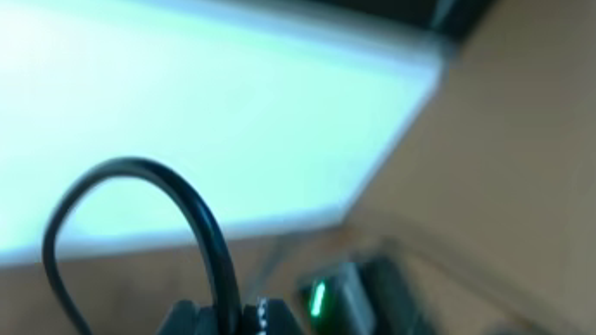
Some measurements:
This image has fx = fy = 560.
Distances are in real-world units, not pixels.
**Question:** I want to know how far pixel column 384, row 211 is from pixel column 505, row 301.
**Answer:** Close to 25.8 cm.

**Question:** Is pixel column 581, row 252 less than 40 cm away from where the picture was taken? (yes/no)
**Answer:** no

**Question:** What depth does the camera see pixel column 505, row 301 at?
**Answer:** 97.7 cm, roughly.

